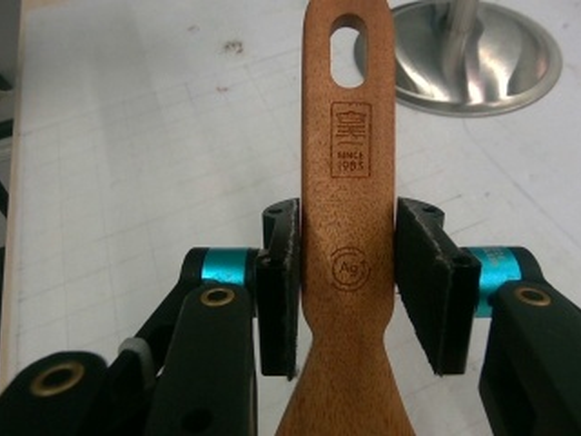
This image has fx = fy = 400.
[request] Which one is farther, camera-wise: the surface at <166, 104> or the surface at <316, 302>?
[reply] surface at <166, 104>
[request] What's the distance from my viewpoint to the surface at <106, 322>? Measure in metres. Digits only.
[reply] 0.195
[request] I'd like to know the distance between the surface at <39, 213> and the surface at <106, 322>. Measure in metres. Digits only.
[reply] 0.094
